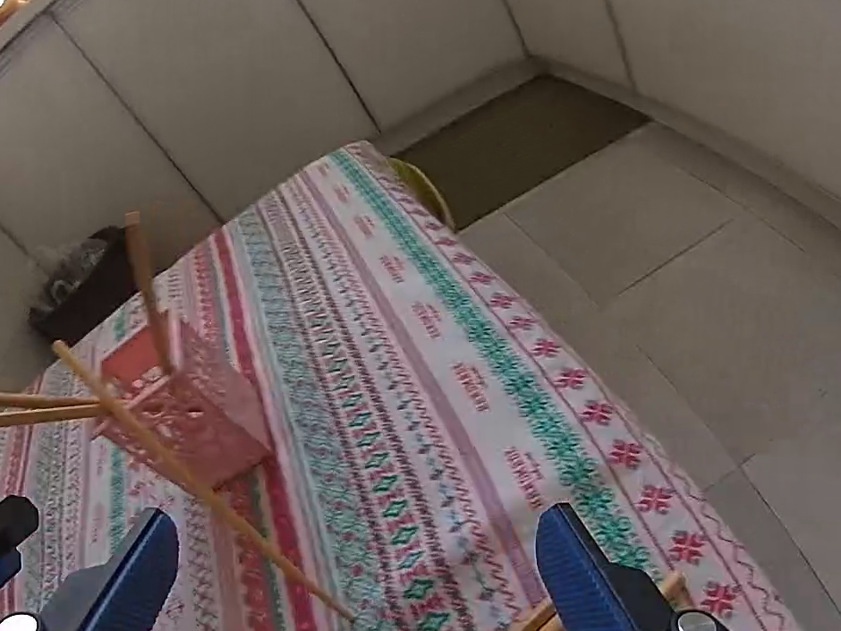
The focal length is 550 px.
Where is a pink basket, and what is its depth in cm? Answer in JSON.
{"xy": [207, 413], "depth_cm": 32.4}
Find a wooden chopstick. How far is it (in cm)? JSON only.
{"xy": [539, 615], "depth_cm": 21.0}
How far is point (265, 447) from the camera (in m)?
0.36
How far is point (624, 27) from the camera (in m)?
0.69
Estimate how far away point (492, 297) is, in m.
0.35
